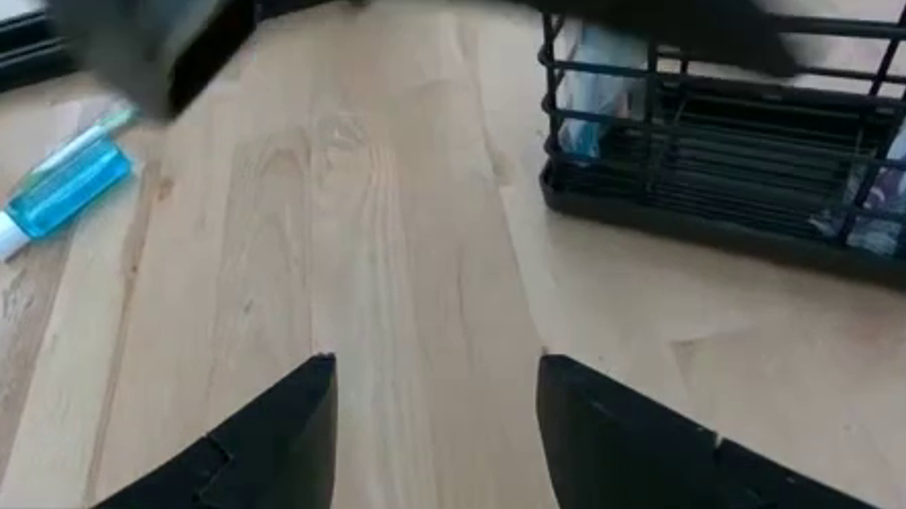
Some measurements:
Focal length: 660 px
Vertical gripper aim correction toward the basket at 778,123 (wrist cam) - up
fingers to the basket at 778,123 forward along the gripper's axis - 18.7 cm
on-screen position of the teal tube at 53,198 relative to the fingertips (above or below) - above
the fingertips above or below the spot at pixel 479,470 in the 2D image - above
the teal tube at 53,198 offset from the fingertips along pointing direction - 26.1 cm
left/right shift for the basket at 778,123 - 16.3 cm to the right
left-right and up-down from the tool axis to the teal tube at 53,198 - 19.1 cm to the left, 3.7 cm down
